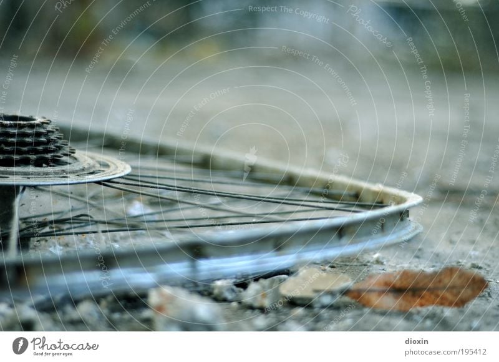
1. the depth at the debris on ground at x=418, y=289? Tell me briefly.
I'd say 49 centimeters.
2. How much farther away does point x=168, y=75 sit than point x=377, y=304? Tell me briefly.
9 centimeters behind.
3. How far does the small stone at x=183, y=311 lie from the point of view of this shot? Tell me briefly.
I'd estimate 46 centimeters.
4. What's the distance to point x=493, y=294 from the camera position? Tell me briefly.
The depth is 49 centimeters.
